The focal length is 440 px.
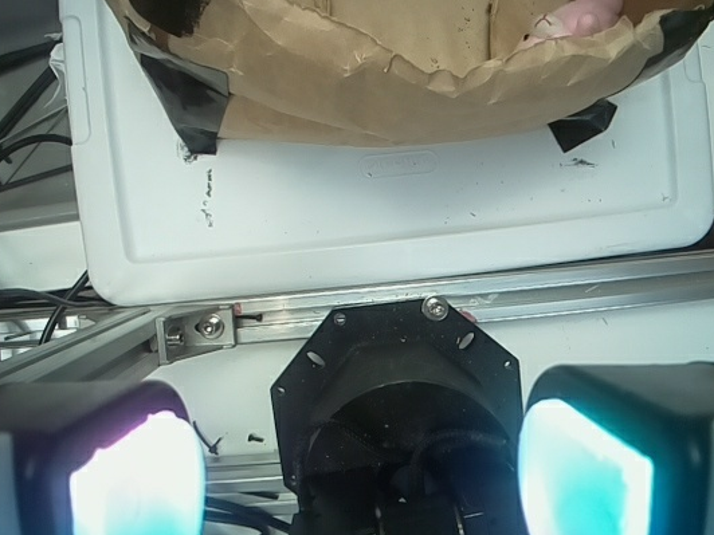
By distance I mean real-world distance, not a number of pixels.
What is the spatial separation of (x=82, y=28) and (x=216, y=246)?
0.162 metres

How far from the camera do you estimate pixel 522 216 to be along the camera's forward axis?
0.271 meters

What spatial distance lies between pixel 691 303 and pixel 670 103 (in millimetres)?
129

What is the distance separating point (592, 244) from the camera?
269mm

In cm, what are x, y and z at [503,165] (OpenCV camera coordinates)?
(9.0, -6.2, 27.0)

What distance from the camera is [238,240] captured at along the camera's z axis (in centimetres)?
26.8

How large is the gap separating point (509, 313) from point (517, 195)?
2.86 inches

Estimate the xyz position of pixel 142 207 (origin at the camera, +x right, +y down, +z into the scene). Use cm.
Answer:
(-13.2, -3.7, 26.5)

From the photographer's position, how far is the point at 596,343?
27.8 cm

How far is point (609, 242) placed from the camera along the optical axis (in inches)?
10.57

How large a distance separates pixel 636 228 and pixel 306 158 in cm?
20.7

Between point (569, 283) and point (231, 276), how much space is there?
0.208 metres

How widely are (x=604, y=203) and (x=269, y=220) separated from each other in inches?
8.16

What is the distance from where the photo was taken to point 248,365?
276 mm

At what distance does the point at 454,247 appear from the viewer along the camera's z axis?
10.59 inches

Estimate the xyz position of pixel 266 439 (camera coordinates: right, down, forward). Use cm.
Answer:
(-5.6, 10.7, 27.6)

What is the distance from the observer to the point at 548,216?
27.1 centimetres

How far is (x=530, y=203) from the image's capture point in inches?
10.66
